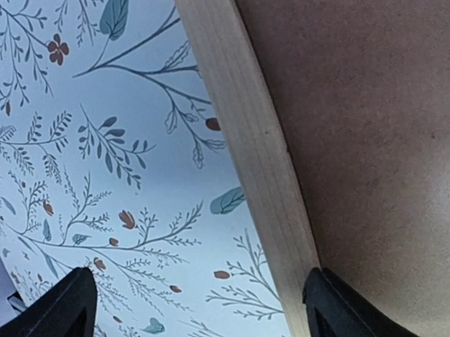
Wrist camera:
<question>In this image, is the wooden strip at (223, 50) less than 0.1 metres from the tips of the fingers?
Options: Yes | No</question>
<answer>Yes</answer>
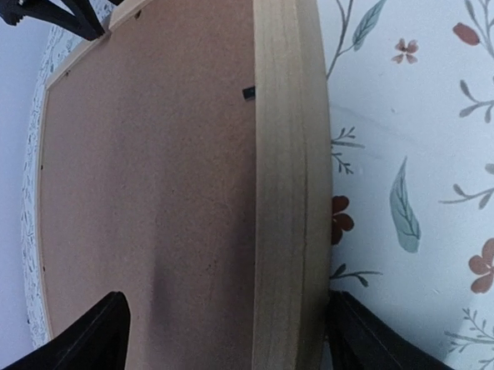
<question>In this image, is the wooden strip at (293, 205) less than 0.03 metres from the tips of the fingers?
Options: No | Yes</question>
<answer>No</answer>
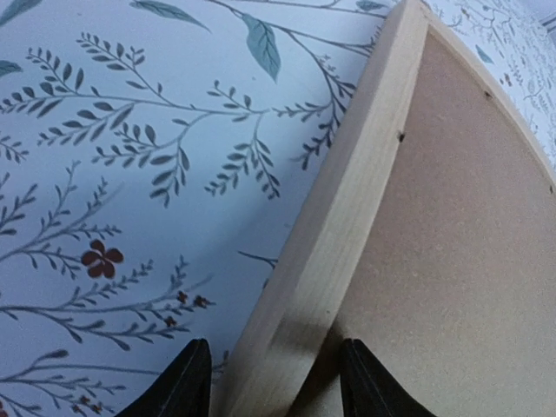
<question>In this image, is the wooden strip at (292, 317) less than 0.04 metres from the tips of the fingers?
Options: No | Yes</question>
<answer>Yes</answer>
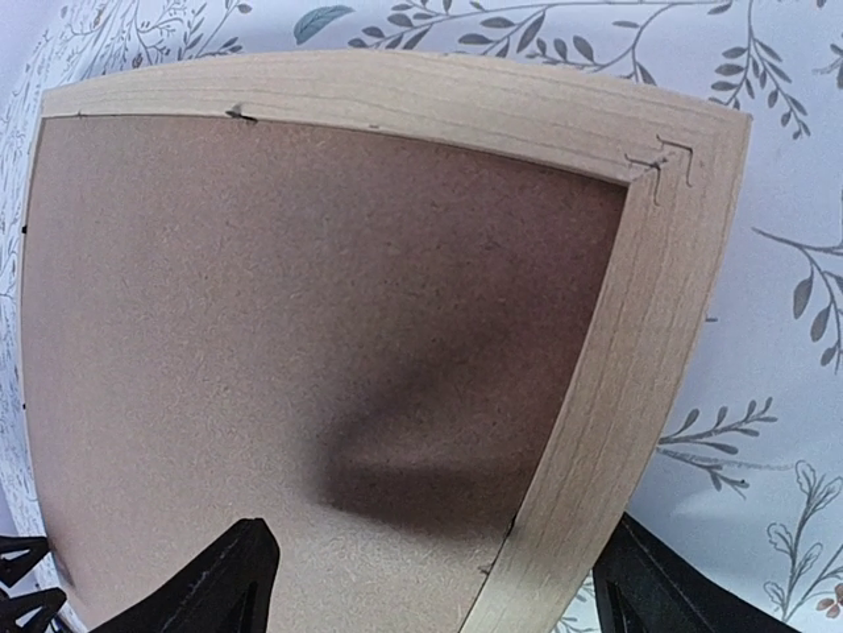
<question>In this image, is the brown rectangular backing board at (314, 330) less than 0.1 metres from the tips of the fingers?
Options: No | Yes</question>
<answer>Yes</answer>
